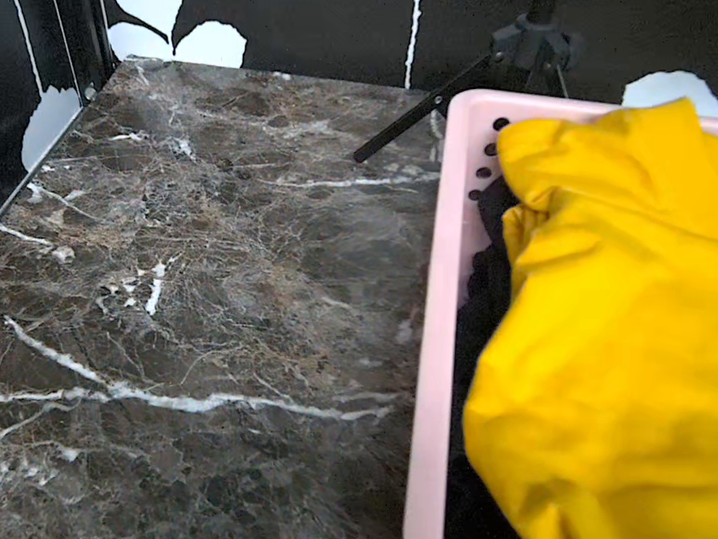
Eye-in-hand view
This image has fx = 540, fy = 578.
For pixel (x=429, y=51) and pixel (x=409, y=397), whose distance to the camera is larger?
It's pixel (x=429, y=51).
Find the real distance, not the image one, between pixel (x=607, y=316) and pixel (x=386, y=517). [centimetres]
My estimate is 11.8 cm.
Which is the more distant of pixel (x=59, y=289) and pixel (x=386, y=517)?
Pixel (x=59, y=289), it's more distant.
